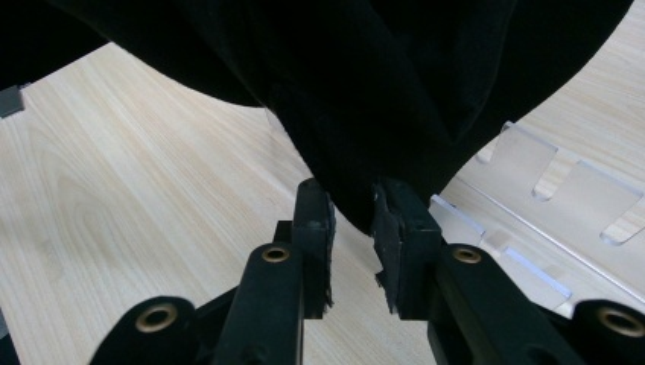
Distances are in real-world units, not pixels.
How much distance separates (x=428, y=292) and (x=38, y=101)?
415 millimetres

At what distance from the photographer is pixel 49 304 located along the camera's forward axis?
0.712 ft

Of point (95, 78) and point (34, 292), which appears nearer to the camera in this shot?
point (34, 292)

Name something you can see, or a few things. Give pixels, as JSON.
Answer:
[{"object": "clear plastic stand", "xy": [548, 198]}]

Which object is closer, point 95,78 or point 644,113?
point 644,113

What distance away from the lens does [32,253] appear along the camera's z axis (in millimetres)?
239

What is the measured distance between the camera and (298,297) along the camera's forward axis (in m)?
0.060

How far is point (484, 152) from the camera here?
0.209 meters

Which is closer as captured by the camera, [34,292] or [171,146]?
[34,292]

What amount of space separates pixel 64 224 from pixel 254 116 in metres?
0.169

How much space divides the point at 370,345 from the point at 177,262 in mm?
137

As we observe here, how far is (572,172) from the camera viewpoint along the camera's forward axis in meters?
0.167

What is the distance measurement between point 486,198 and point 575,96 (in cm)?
13.2

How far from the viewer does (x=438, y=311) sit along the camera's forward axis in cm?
7.2

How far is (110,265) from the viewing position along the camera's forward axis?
0.228m

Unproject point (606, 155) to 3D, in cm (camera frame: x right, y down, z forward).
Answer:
(20.5, -2.0, 23.5)

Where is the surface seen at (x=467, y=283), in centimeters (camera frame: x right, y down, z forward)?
(2.8, 1.9, 6.3)

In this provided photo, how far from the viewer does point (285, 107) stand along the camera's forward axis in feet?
0.357
